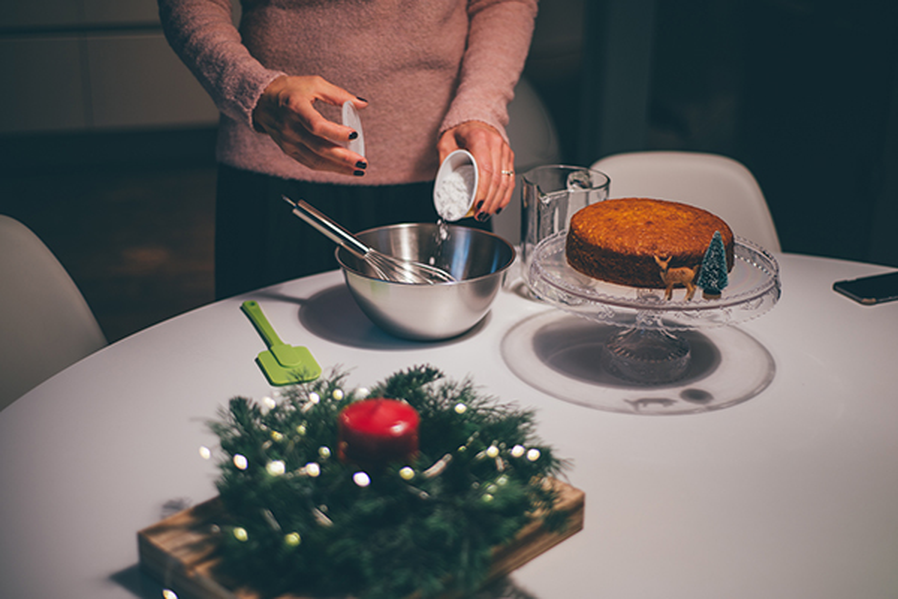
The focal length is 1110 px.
The range from the camera to the red pillar candle near (x=377, y=432) is ninety-eight centimetres.
The whisk near (x=368, y=253) sits one hundred thirty-nine centimetres from the camera.
Looking through the camera, the round pumpkin cake near (x=641, y=240) is about one hundred thirty-four centimetres away.
The round pumpkin cake near (x=641, y=240) and the red pillar candle near (x=377, y=432) are fifty centimetres apart.
The Euclidean distance from the stainless steel mixing bowl near (x=436, y=298) to the whisk near (x=368, y=253) measures twelve centimetres.
The distance from the surface at (x=448, y=306) to the surface at (x=156, y=490) is forty-one centimetres.
The depth of the surface at (x=663, y=346) minus the depth of the surface at (x=156, y=490) comes out to twenty-seven centimetres.
